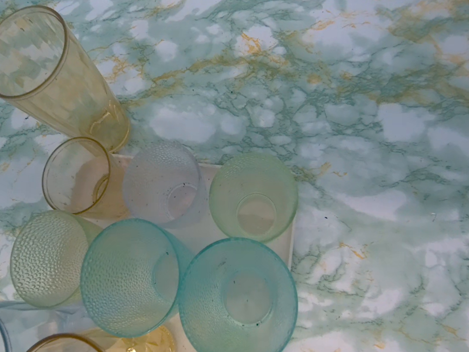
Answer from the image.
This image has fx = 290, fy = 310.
### If a robot told to pick up whichever of the tall amber translucent tumbler at (32, 68) or the cup is on the right grabbed the wrong one, which did it grab?
the tall amber translucent tumbler

### Which of the two gets the larger horizontal pixel coordinate, the tall amber translucent tumbler at (32, 68) or the pale blue tumbler at (239, 296)?
the pale blue tumbler

